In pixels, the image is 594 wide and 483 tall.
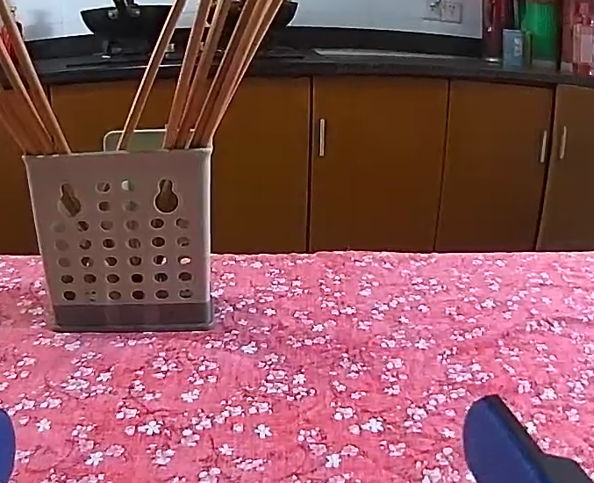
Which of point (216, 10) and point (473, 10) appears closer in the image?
point (216, 10)

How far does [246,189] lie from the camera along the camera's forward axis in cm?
159.6

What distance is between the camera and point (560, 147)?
1.645 meters

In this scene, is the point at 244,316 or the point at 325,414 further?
the point at 244,316

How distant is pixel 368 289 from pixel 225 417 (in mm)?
214

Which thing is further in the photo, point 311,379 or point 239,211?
point 239,211

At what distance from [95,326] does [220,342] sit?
0.102 m

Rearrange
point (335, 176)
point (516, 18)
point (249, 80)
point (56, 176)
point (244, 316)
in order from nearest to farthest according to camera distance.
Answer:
1. point (56, 176)
2. point (244, 316)
3. point (249, 80)
4. point (335, 176)
5. point (516, 18)

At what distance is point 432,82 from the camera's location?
153.8cm

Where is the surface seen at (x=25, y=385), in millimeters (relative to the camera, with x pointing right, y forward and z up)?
(-181, 323, -97)

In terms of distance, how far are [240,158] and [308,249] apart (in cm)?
35.7

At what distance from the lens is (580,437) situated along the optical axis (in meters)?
0.297

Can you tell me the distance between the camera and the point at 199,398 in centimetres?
33.3

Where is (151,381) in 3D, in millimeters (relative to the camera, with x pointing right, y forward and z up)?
(-96, 343, -93)

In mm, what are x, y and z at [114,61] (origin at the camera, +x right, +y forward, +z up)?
(-543, 1514, 551)

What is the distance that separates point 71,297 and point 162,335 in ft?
0.255

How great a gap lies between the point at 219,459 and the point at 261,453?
24mm

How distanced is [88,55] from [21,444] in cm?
182.5

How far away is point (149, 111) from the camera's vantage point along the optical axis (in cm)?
148.1

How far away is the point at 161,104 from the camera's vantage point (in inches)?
58.23

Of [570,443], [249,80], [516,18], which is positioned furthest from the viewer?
[516,18]

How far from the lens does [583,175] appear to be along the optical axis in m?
1.697

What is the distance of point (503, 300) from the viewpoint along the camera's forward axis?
1.562 feet
